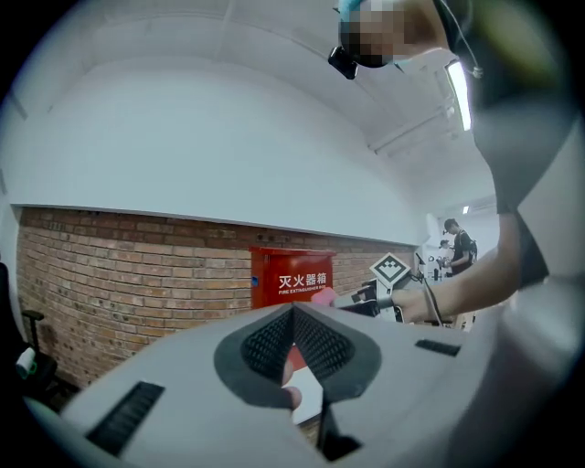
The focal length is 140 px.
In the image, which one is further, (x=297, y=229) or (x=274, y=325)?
(x=297, y=229)

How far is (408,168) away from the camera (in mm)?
2342

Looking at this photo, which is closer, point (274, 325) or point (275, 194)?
point (274, 325)

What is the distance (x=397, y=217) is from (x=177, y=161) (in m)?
2.50

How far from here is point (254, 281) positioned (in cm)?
53.4

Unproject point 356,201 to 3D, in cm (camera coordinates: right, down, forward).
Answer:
(64.7, -33.6, 123.7)

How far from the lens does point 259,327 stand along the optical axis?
73mm

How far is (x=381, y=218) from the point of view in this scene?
1.46 m

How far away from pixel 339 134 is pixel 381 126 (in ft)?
3.52

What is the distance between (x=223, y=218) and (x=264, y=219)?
22.3 cm

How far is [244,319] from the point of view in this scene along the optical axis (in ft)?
0.27

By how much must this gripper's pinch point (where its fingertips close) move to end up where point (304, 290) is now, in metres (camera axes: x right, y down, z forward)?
(0.047, 0.161, 0.402)

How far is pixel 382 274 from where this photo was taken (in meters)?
0.25

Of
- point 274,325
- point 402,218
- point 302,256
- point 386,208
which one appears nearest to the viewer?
point 274,325

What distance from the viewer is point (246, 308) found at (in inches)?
29.93

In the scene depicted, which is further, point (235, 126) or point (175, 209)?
point (235, 126)

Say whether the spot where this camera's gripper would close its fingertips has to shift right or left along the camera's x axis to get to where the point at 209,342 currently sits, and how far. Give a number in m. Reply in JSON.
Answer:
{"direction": "left", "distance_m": 0.050}

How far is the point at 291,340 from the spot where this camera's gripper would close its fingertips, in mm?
37

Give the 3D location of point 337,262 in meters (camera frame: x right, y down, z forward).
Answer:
(0.424, 0.244, 1.181)

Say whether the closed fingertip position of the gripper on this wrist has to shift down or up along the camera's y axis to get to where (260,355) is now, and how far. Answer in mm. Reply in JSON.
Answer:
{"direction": "down", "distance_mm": 19}

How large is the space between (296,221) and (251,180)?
0.37m

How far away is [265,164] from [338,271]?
3.449 feet

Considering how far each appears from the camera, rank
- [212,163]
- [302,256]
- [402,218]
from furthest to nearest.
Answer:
[402,218] → [212,163] → [302,256]

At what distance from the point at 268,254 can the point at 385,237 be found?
1.55 meters

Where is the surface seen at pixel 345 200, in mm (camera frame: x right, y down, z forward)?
(484, -314, 1147)

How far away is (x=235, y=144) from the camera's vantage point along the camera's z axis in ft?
2.39

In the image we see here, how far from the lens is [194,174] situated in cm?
59.7
